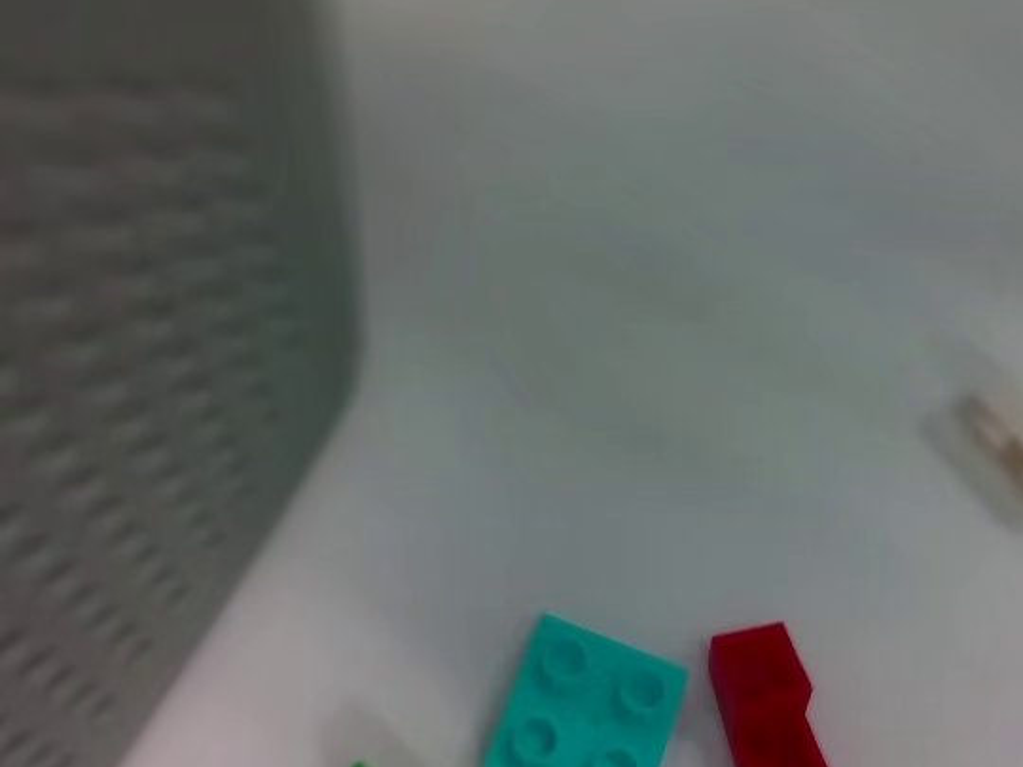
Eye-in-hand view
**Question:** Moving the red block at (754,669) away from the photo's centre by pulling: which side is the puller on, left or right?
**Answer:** right

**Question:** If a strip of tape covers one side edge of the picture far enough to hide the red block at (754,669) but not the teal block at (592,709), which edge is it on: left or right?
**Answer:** right

